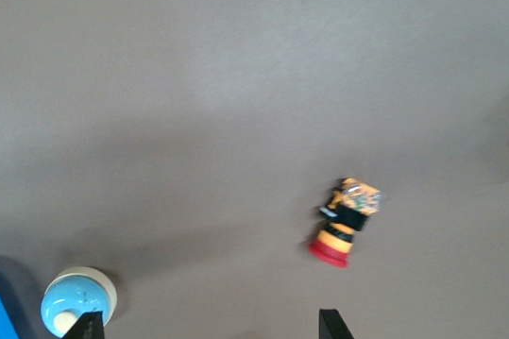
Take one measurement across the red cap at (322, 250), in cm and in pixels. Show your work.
Real span ≈ 3.7 cm
Edge pixels: (309, 245), (347, 262)
Span in pixels = √((347 − 309)² + (262 − 245)²) = 42 px
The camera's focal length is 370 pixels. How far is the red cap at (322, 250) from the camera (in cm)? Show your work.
Distance = focal length × real span / span in pixels = 370 × 3.7 / 42 = 32.6 cm
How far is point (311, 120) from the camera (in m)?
0.324
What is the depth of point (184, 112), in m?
0.317
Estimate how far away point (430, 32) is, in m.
0.312
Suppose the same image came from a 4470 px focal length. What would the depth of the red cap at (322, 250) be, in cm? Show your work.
Distance = focal length × real span / span in pixels = 4470 × 3.7 / 42 = 393.8 cm
